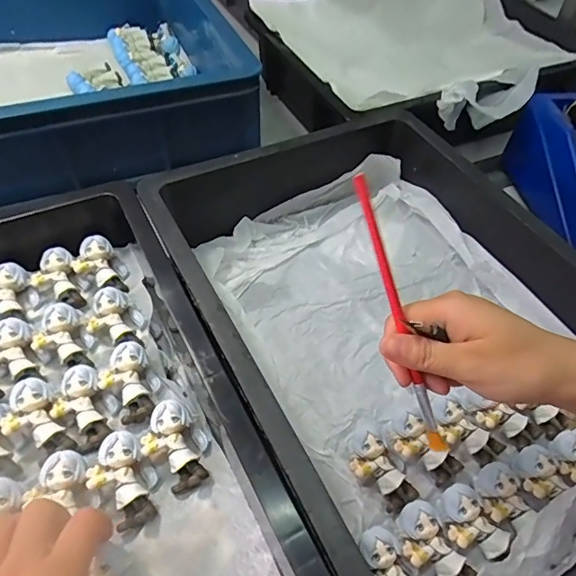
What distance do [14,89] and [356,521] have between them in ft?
2.42

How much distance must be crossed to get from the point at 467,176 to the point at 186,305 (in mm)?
310

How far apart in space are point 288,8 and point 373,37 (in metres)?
0.13

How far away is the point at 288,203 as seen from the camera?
530 millimetres

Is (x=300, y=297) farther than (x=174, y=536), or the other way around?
(x=300, y=297)

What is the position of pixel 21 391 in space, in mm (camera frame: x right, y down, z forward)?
(-190, 74, 331)

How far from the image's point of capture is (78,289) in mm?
422

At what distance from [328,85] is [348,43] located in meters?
0.14

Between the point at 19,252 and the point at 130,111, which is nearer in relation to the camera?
the point at 19,252

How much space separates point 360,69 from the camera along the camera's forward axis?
2.146 ft

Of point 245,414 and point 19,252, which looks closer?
point 245,414

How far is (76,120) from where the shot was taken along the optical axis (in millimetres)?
478

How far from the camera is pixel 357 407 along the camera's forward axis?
1.262ft

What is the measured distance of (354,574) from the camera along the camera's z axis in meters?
0.24

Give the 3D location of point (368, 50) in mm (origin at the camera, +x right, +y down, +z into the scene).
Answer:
(117, -340, 680)

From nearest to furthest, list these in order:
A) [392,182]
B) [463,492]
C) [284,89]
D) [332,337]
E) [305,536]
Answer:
[305,536] < [463,492] < [332,337] < [392,182] < [284,89]

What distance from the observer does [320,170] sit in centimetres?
51.8

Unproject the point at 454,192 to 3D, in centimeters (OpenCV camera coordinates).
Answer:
(17.5, -9.9, 48.4)

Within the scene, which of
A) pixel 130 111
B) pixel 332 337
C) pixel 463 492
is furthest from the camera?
pixel 130 111

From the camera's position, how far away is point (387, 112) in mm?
528

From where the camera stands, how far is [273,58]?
26.43 inches

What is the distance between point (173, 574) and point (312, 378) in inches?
7.18

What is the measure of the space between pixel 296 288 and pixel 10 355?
25.2cm
